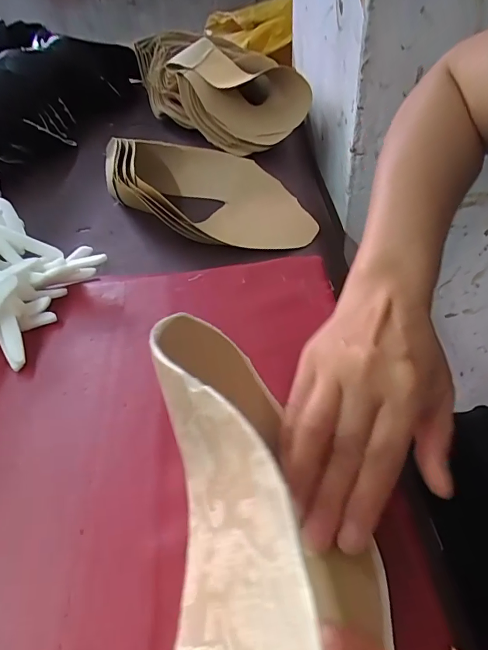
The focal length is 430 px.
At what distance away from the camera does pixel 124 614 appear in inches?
7.80

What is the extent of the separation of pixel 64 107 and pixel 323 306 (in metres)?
0.553

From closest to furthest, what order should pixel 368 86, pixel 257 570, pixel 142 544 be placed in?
pixel 257 570 → pixel 142 544 → pixel 368 86

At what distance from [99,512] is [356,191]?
43.4cm

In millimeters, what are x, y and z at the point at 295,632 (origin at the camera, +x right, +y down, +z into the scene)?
(11, 68, 95)

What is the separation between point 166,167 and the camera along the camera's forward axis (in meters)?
0.508

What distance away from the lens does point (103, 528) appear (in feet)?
0.746

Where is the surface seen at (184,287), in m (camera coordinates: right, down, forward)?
(-0.050, -0.032, 0.363)

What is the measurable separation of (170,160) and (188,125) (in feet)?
0.508

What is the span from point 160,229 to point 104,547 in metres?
0.333

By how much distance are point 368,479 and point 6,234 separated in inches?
13.30

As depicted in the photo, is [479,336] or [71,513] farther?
[479,336]

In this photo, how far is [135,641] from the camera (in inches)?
7.51

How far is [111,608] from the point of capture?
0.657 feet

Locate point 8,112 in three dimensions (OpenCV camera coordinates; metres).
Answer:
(-0.300, -0.270, 0.546)

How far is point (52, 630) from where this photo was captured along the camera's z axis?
0.644 ft

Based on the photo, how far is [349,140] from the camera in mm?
482

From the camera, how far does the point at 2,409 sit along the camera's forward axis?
0.291 metres

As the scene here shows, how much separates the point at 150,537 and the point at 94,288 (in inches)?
8.86

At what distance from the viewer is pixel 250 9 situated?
1.344m

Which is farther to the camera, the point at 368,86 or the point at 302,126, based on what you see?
the point at 302,126

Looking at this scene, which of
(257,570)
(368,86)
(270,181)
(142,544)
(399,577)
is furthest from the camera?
(270,181)

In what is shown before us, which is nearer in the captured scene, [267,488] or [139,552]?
[267,488]
